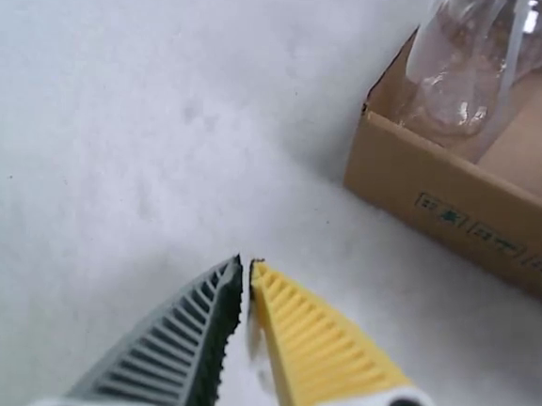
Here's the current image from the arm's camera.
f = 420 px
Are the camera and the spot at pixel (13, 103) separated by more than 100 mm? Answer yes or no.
Yes.
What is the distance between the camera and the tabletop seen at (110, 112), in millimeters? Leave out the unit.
225
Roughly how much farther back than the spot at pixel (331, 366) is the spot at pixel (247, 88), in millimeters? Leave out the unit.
133
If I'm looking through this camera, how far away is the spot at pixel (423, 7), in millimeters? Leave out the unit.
248
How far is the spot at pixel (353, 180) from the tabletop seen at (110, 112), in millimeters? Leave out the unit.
133
